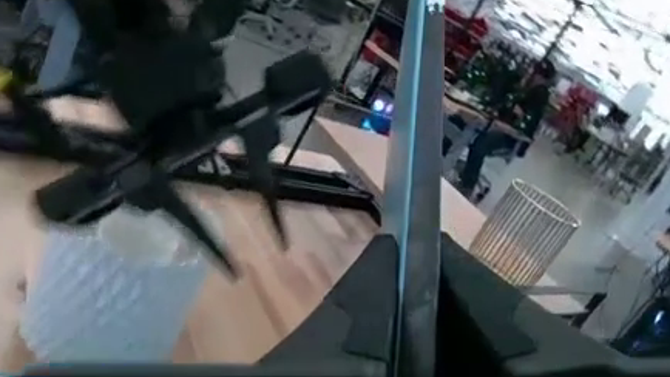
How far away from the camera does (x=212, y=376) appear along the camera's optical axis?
0.035 metres

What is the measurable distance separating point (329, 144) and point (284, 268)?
7.78 inches

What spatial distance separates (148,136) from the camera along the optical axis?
277 millimetres

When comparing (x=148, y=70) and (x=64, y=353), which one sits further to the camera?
(x=64, y=353)

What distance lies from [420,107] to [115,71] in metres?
0.214

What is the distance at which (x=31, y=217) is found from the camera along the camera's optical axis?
53.5cm

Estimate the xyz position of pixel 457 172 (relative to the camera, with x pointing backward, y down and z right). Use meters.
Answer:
(-3.738, -0.124, 0.933)

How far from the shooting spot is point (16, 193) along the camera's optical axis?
0.554 metres

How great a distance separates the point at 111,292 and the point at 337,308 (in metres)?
0.322

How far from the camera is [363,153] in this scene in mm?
742

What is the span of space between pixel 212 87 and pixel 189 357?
281 millimetres

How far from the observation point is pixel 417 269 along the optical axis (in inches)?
3.21

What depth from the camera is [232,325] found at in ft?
1.701

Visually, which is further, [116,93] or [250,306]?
[250,306]

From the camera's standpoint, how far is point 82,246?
0.351m

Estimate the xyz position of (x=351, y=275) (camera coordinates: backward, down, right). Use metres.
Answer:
(-0.082, 0.014, 0.003)

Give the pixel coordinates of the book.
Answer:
[414,110]

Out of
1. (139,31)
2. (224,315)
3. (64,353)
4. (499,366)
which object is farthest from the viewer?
(224,315)
